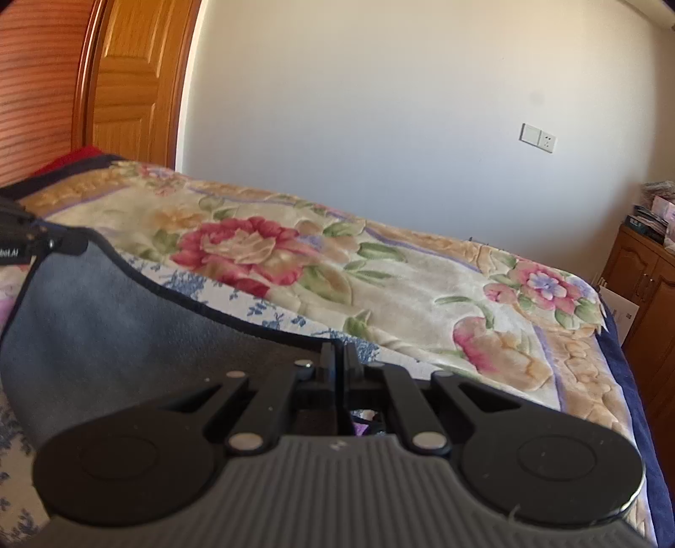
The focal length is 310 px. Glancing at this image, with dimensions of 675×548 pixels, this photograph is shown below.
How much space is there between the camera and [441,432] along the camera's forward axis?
0.058 metres

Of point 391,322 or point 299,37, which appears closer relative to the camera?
point 391,322

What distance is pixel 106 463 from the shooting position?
0.039 m

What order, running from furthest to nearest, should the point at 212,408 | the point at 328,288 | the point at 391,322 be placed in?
1. the point at 328,288
2. the point at 391,322
3. the point at 212,408

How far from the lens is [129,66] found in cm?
102.8

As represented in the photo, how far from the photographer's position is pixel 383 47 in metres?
1.127

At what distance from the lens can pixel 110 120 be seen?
108.3cm

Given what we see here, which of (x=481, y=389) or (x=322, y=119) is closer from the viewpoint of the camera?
(x=481, y=389)

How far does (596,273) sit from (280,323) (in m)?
1.596

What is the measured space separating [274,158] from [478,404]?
64.19 inches

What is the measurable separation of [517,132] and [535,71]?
0.326m

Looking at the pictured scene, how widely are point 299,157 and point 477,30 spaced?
3.560 ft

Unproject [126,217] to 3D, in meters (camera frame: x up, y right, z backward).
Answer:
(0.129, -0.461, -0.555)

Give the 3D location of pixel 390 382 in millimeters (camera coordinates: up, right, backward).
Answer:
(-30, 14, -83)

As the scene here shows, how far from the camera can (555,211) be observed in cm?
116.6

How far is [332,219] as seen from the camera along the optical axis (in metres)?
0.700

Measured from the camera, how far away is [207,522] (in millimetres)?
33
